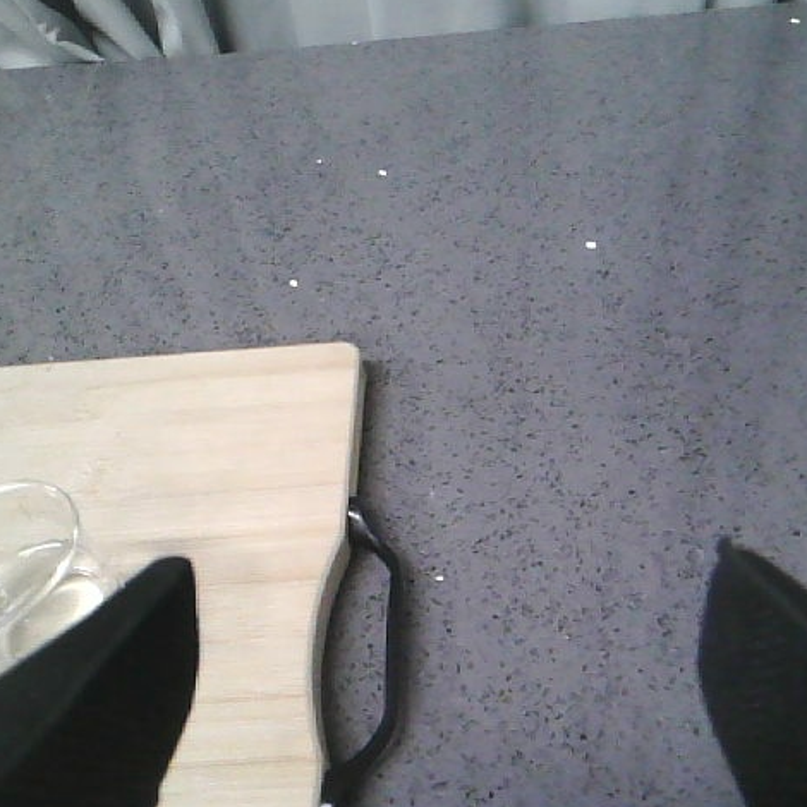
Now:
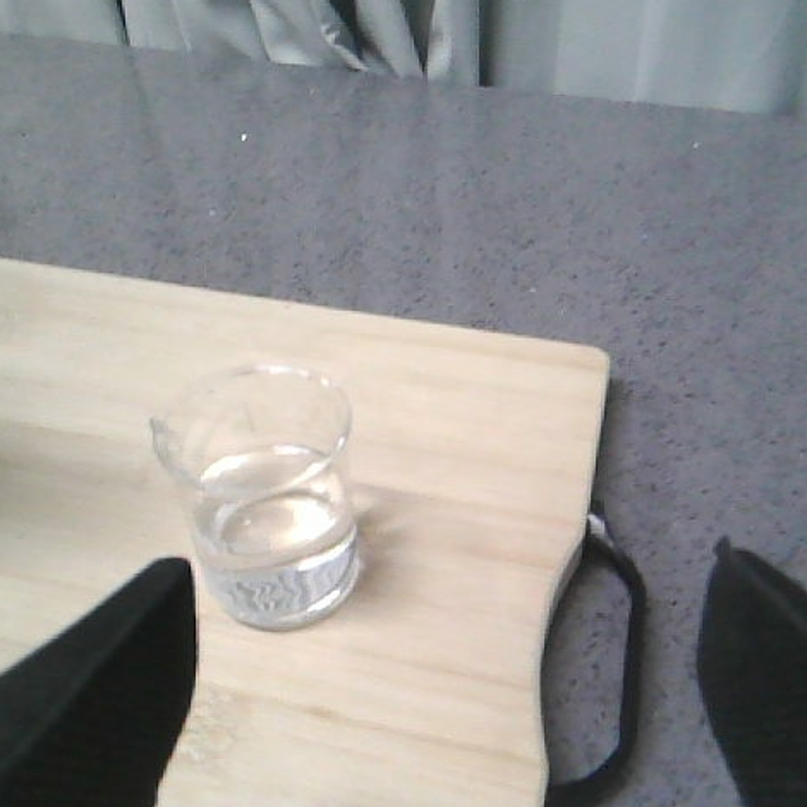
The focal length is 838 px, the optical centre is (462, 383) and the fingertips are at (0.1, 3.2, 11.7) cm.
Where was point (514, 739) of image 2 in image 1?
[293, 742]
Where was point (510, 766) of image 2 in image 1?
[291, 767]
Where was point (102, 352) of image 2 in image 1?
out of view
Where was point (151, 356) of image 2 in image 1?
out of view
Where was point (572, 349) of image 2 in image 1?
[325, 349]
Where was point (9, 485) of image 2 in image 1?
out of view
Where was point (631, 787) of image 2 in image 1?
[404, 743]
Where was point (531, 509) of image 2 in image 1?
[295, 523]
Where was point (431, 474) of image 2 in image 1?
[204, 513]
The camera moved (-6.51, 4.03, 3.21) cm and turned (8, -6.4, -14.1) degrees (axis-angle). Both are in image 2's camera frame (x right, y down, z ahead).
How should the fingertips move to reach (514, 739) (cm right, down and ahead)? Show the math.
In image 1: (293, 742)
Lens distortion: small
With the camera's turn undone = (293, 742) rotated by (-8, 6.4, 14.1) degrees = (279, 834)
Shift in x = 279 - 514 = -235 px
Pixels from centre = 279 - 462 = -183 px
Depth = (focal length * move right - pixels from centre * move ahead) / shift = (838 * (-6.51) - (-183) * 3.21) / (-235) = (-5455.38 - (-587.43)) / (-235) = -4867.95 / (-235) = 20.7 cm
Right of the camera = (x - centre x) * depth / focal length = (514 - 462) * 20.7 / 838 = 1.3 cm
Down from the camera = (y - centre y) * depth / focal length = (739 - 383) * 20.7 / 838 = 8.8 cm
From the fingertips = (right, down, depth) - fingertips = (1.3, 8.8, 20.7) - (0.1, 3.2, 11.7) = (1.2, 5.6, 9.0) cm
Between the fingers? no
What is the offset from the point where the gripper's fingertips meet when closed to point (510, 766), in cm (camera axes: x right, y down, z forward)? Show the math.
In image 1: (291, 767)
Lens distortion: small
With the camera's turn undone = (291, 767) rotated by (-8, 6.4, 14.1) degrees = (270, 861)
Shift in x = 270 - 510 = -240 px
Pixels from centre = 270 - 462 = -192 px
Depth = (focal length * move right - pixels from centre * move ahead) / shift = (838 * (-6.51) - (-192) * 3.21) / (-240) = (-5455.38 - (-616.32)) / (-240) = -4839.06 / (-240) = 20.2 cm
Right of the camera = (x - centre x) * depth / focal length = (510 - 462) * 20.2 / 838 = 1.2 cm
Down from the camera = (y - centre y) * depth / focal length = (766 - 383) * 20.2 / 838 = 9.2 cm
From the fingertips = (right, down, depth) - fingertips = (1.2, 9.2, 20.2) - (0.1, 3.2, 11.7) = (1.1, 6.0, 8.5) cm
Between the fingers? no
